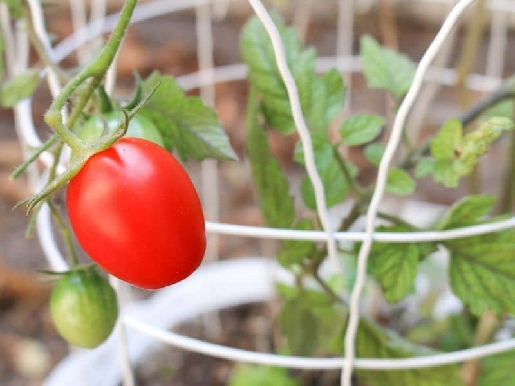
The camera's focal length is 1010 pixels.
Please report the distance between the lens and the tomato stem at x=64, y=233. 37.3 cm
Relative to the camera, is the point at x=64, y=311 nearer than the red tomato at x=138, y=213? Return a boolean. False
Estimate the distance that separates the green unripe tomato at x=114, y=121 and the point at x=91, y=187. 5.5 cm
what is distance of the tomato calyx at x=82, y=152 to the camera 31.1 cm
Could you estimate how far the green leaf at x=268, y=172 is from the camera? 42.8 cm
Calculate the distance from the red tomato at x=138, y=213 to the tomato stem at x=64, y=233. 7.6 cm
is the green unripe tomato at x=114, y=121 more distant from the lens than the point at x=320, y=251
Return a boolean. False
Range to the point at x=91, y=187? 30.5 cm
